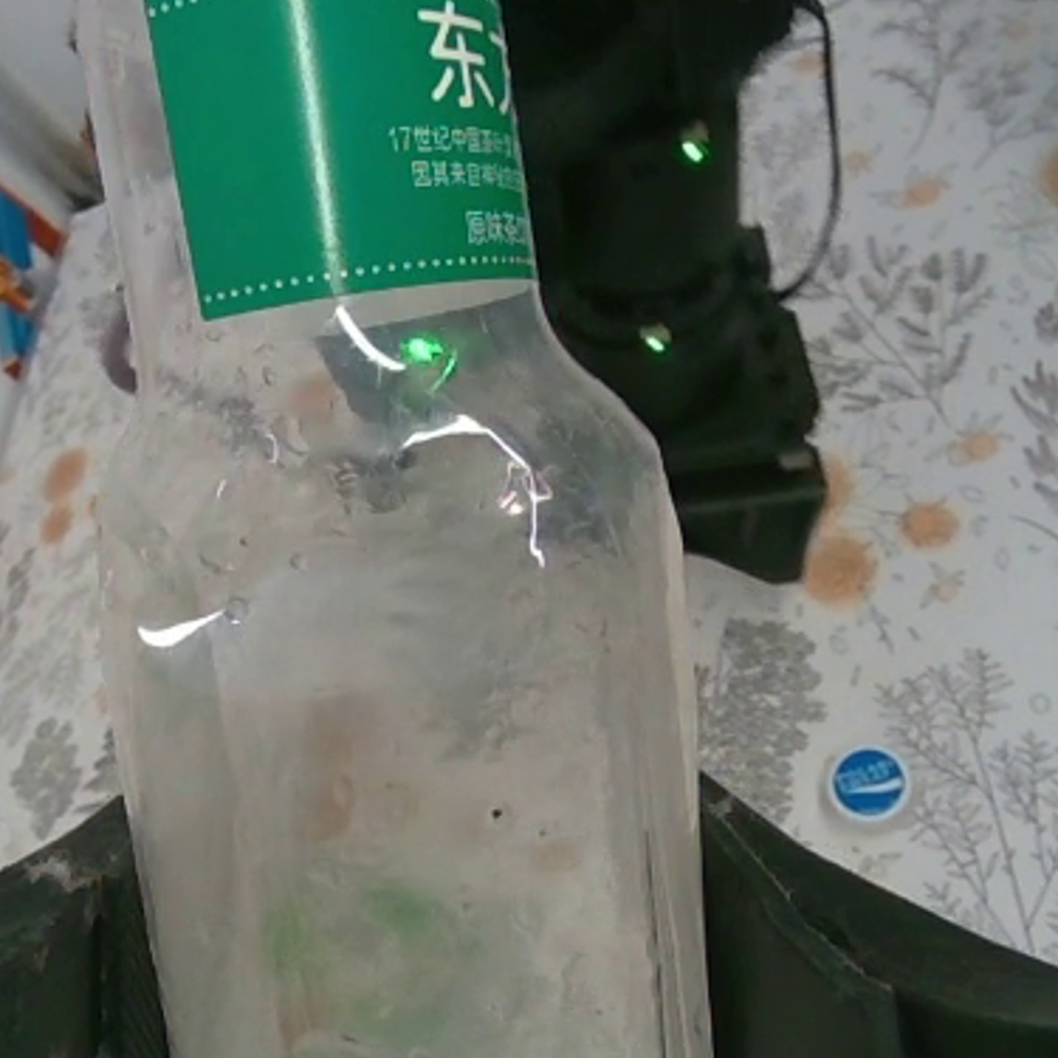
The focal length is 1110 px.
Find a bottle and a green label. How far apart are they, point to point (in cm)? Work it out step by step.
Bottle: at (399, 667), depth ≈ 9.1 cm
Green label: at (337, 94), depth ≈ 9.0 cm
Offset in the image plane ≈ 4.7 cm
Depth offset = 9.1 - 9.0 = 0.1 cm
Total distance = √(offset in the image plane² + depth offset²) = √(4.7² + 0.1²) = 4.7 cm
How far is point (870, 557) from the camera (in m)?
0.442
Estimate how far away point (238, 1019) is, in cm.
10.0
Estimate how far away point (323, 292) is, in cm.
9.3
